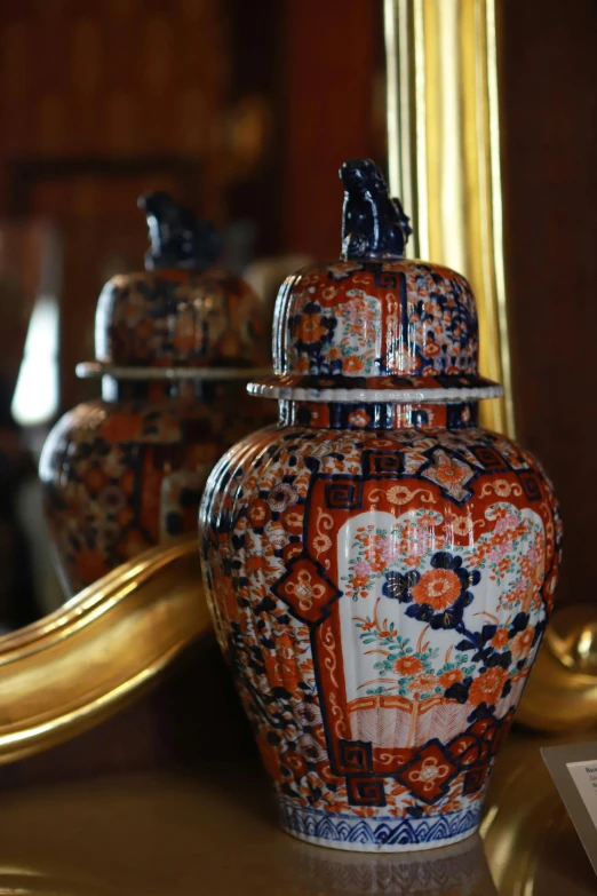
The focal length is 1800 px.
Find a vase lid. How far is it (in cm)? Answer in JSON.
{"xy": [374, 315], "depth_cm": 102.5}
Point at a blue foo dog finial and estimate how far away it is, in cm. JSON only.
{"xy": [371, 214], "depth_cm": 106.3}
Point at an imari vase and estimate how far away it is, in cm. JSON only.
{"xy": [377, 549], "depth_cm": 98.1}
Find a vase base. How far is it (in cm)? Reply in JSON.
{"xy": [379, 831], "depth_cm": 105.3}
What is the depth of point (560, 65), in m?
1.339
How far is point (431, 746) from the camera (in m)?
1.030
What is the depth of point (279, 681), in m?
1.023
